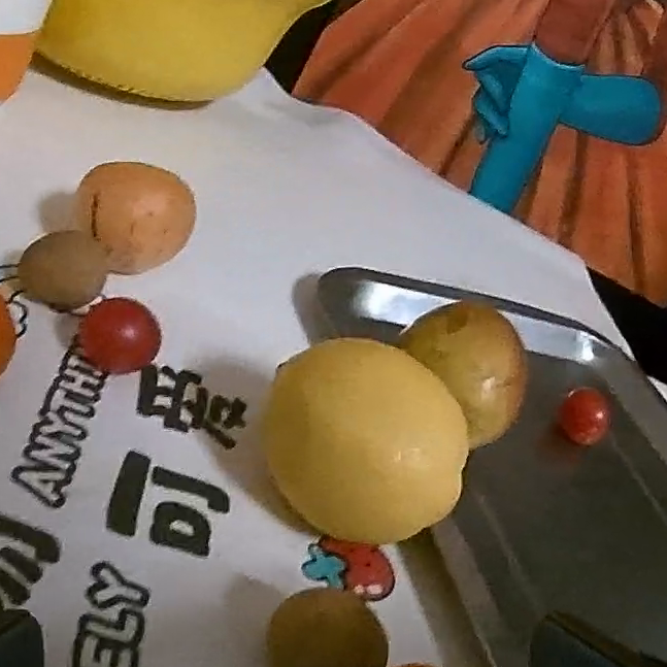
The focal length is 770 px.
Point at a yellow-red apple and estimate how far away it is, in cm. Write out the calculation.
Location: (466, 370)
Edges: (437, 310), (515, 420)
Size in the image = sqrt((515 - 437)**2 + (420 - 310)**2) = 135 px
Physical size ~ 4.9 cm
Depth = focal length * physical size / size in the image = 770 * 4.9 / 135 = 27.9 cm
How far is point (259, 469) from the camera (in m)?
0.235
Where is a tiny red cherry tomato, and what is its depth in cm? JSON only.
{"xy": [584, 414], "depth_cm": 32.6}
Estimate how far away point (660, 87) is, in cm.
77.6
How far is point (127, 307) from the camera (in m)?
0.230
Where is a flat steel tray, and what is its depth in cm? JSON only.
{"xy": [619, 531], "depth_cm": 29.6}
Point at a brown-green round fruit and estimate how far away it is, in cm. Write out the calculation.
Location: (326, 642)
Edges: (267, 661), (386, 631)
Size in the image = sqrt((386 - 267)**2 + (661 - 631)**2) = 123 px
Physical size ~ 2.9 cm
Depth = focal length * physical size / size in the image = 770 * 2.9 / 123 = 18.2 cm
